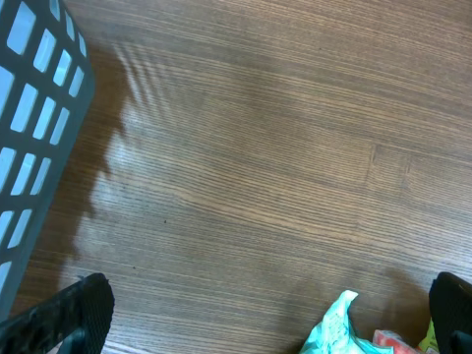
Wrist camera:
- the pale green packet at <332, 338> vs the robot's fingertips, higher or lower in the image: lower
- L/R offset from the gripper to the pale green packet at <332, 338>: 4.7 cm to the right
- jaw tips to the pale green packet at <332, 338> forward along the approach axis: 9.9 cm
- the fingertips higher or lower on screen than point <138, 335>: higher
